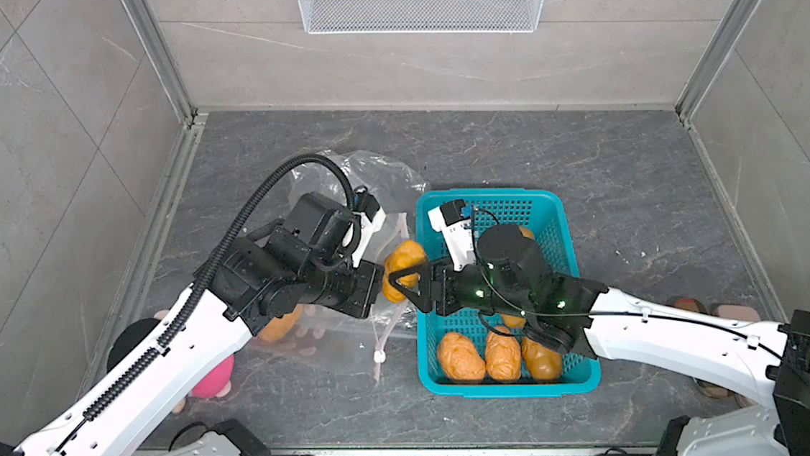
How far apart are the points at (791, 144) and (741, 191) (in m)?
0.188
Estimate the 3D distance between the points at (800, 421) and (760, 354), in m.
0.054
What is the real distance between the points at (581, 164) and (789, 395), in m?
0.741
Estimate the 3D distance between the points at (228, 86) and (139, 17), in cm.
23.9
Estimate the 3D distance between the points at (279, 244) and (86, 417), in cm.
21.2
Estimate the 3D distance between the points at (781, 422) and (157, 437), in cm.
80.9
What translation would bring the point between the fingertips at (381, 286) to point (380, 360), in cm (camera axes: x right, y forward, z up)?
0.0, -1.1, -9.9
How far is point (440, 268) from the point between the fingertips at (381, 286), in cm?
10.5
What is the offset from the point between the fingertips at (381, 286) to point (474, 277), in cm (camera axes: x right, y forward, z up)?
12.4, -5.3, 2.5
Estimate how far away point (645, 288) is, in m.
0.960
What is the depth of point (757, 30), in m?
1.038
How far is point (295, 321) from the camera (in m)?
0.874
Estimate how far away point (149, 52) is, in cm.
109.5
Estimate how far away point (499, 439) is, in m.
0.794
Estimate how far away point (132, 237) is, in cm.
106.9
